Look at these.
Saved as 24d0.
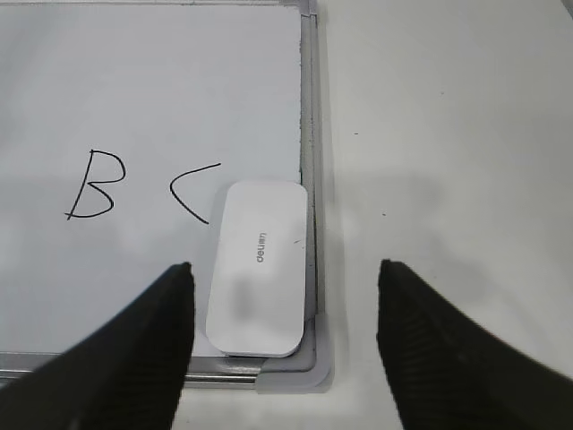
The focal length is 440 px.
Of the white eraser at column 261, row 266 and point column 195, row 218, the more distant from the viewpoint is point column 195, row 218.
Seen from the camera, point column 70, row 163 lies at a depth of 390 millimeters.
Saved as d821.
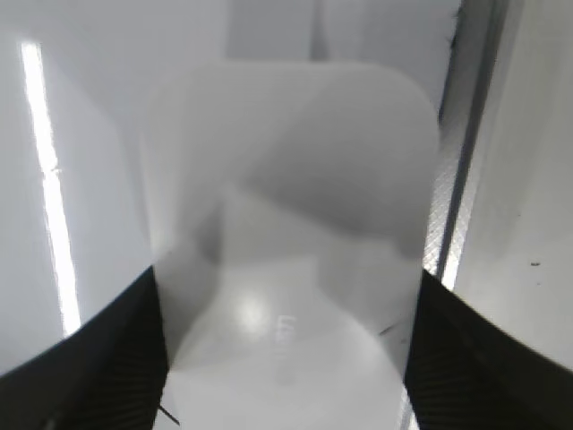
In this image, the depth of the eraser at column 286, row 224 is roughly 93 millimeters.
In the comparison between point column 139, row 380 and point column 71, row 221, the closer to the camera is point column 139, row 380.
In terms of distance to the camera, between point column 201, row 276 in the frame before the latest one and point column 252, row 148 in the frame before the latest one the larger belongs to point column 252, row 148 in the frame before the latest one.
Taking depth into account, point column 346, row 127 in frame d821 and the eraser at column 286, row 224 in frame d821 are 24 millimeters apart.
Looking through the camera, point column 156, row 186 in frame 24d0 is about 374 millimeters away.
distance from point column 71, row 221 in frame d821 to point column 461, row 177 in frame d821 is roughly 150 millimeters
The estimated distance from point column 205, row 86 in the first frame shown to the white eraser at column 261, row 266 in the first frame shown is 232 millimeters.
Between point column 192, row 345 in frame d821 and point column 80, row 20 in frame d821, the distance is 111 millimeters.
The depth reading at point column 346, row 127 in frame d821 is 88 millimeters.
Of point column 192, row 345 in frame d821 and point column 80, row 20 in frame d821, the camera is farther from point column 80, row 20 in frame d821.
